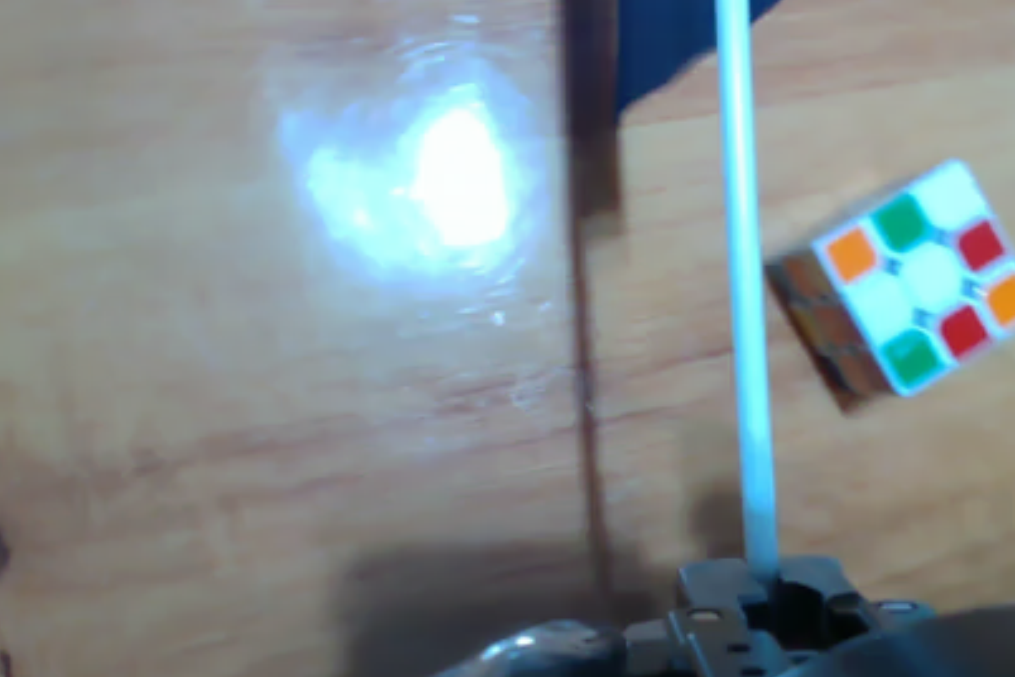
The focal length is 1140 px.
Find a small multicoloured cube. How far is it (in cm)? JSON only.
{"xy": [907, 291], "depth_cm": 34.4}
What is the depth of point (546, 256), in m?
0.385
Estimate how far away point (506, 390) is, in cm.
38.4
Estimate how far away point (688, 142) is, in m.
0.390
